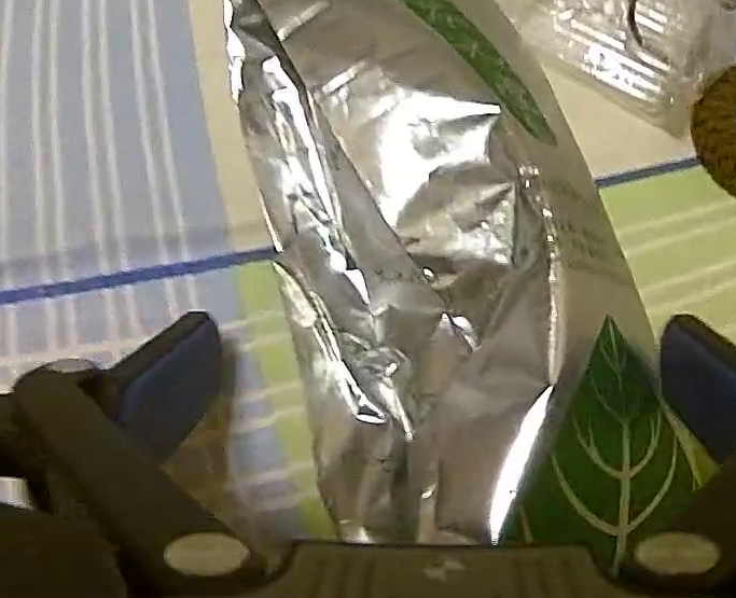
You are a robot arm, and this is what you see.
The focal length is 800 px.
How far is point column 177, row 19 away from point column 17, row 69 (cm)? Estimated: 4.9 centimetres.
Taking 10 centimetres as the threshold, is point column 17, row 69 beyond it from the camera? Yes
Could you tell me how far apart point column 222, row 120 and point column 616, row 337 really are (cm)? The distance is about 11.8 centimetres.
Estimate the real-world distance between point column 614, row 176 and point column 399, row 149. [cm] ~9.3 centimetres
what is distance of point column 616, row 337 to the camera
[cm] It's 13.7 centimetres away.
